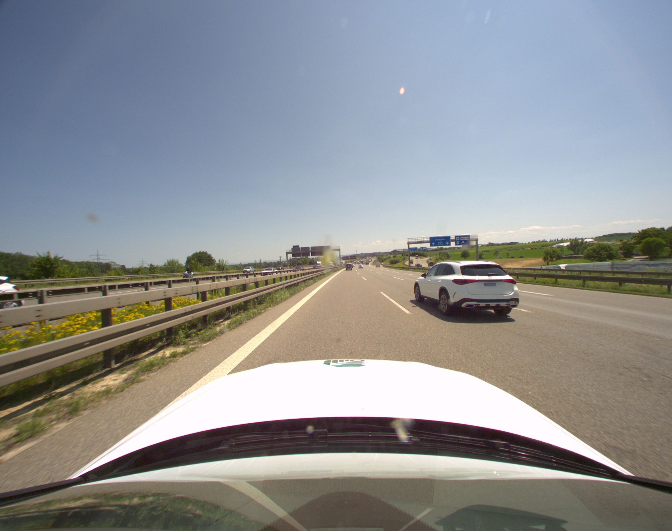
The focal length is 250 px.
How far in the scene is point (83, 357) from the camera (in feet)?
10.2

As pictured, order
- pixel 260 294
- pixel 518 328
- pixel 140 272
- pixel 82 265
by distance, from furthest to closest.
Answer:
pixel 140 272 → pixel 82 265 → pixel 260 294 → pixel 518 328

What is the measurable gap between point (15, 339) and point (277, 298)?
7281 mm

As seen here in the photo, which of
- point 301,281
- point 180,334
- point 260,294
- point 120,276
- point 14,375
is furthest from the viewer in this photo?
point 120,276

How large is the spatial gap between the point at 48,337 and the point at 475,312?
27.1ft

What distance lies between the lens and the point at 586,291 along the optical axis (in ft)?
43.6

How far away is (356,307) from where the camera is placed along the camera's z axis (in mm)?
9180

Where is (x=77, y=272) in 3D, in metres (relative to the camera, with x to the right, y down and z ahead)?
(-33.39, 1.03, 31.86)

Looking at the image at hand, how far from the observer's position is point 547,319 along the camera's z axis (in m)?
6.85

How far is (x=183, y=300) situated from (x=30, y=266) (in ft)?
111

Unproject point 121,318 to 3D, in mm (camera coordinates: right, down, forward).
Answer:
(-4930, 1198, 5669)

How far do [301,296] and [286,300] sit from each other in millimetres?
1341

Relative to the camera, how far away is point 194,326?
6191mm

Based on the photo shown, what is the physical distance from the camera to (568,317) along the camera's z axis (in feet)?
22.9

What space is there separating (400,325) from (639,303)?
9931 mm

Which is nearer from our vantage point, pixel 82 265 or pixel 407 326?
pixel 407 326

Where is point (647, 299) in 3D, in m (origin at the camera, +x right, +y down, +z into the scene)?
(12.66, 1.42, 10.38)

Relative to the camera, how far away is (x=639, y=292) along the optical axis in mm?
11943

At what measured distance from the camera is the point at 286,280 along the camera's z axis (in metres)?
15.6

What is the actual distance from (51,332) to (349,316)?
6.28 m

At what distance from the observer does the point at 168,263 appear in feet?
163

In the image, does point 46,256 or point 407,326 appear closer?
point 407,326
